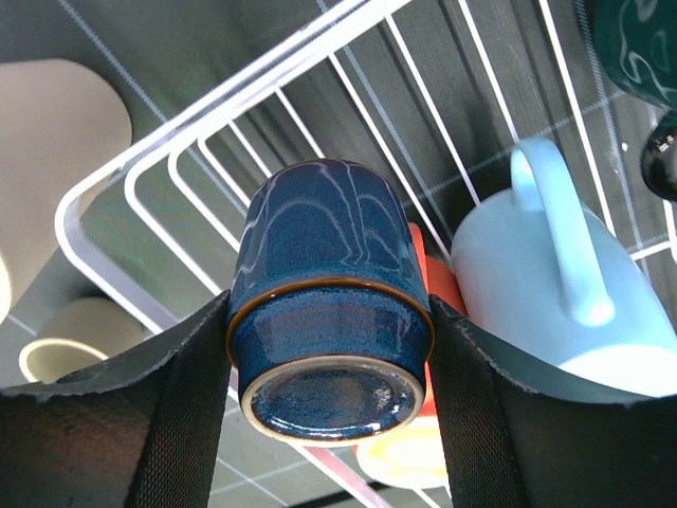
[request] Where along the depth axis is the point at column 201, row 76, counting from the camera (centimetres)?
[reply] 21.6 centimetres.
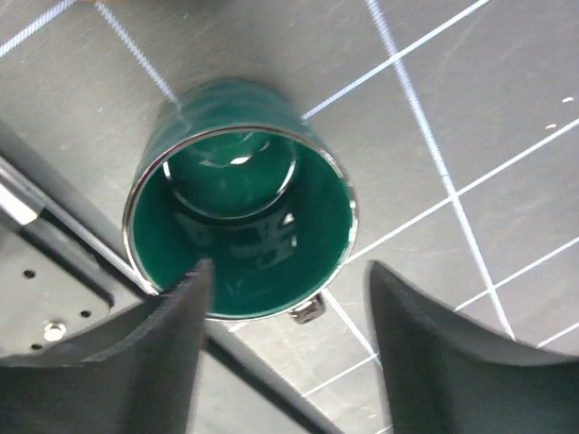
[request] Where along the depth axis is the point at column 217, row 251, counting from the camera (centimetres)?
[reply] 21.6 centimetres.
